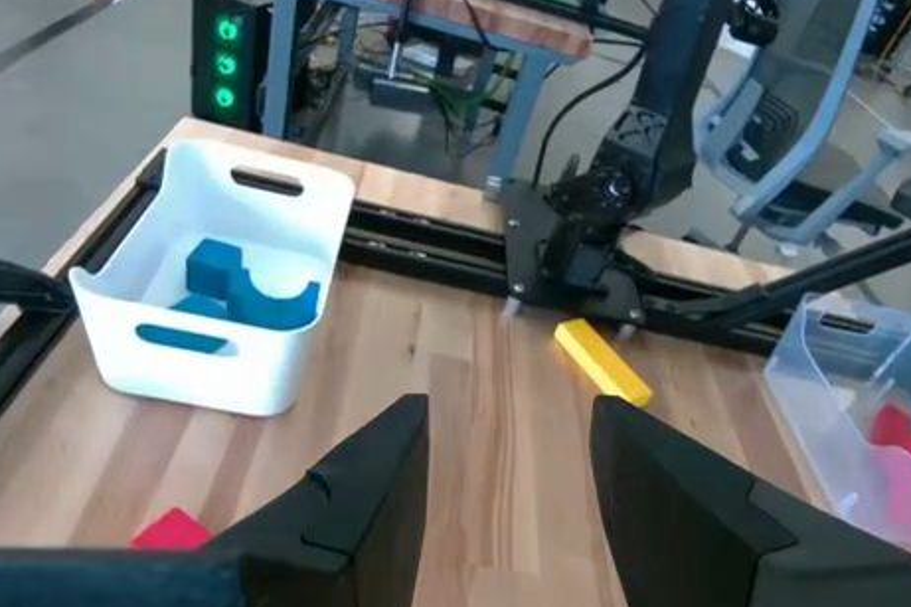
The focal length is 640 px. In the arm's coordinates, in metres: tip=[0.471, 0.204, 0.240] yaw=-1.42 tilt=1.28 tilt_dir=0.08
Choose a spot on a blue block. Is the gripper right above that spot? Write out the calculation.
Blue block: pixel (275, 313)
Going straight down, the gripper lands: below the picture
Offset right in the picture ≈ -0.096 m
Offset up in the picture ≈ 0.280 m
Picture right, in the arm's axes = (cos(yaw), sin(yaw)) = (cos(-1.42), sin(-1.42)) = (0.150, -0.989)
Picture up, in the arm's axes = (-sin(yaw), cos(yaw)) = (0.989, 0.150)
Move = offset right × picture right + offset up × picture up = -0.096 × (0.150, -0.989) + 0.280 × (0.989, 0.150) = (0.263, 0.137) m
Target = tip + move = (0.471, 0.204) + (0.263, 0.137) = (0.734, 0.341) m
Length of the move = √(0.263² + 0.137²) = 0.297 m
Lined up (within 0.02 m)? 0.297 ≥ 0.02, so no
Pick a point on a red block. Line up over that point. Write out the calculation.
Red block: pixel (174, 534)
Going straight down, the gripper lands: below the picture
Offset right in the picture ≈ -0.107 m
Offset up in the picture ≈ 0.113 m
Picture right, in the arm's axes = (cos(yaw), sin(yaw)) = (cos(-1.42), sin(-1.42)) = (0.150, -0.989)
Picture up, in the arm's axes = (-sin(yaw), cos(yaw)) = (0.989, 0.150)
Move = offset right × picture right + offset up × picture up = -0.107 × (0.150, -0.989) + 0.113 × (0.989, 0.150) = (0.096, 0.123) m
Target = tip + move = (0.471, 0.204) + (0.096, 0.123) = (0.567, 0.327) m
Length of the move = √(0.096² + 0.123²) = 0.156 m
Lined up to begin with (within 0.02 m)? 0.156 ≥ 0.02, so no
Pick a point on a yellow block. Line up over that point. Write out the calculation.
Yellow block: pixel (591, 352)
Going straight down, the gripper lands: below the picture
Offset right in the picture ≈ 0.151 m
Offset up in the picture ≈ 0.325 m
Picture right, in the arm's axes = (cos(yaw), sin(yaw)) = (cos(-1.42), sin(-1.42)) = (0.150, -0.989)
Picture up, in the arm's axes = (-sin(yaw), cos(yaw)) = (0.989, 0.150)
Move = offset right × picture right + offset up × picture up = 0.151 × (0.150, -0.989) + 0.325 × (0.989, 0.150) = (0.344, -0.101) m
Target = tip + move = (0.471, 0.204) + (0.344, -0.101) = (0.815, 0.103) m
Length of the move = √(0.344² + (-0.101)²) = 0.359 m
Lined up to begin with (within 0.02 m)? 0.359 ≥ 0.02, so no
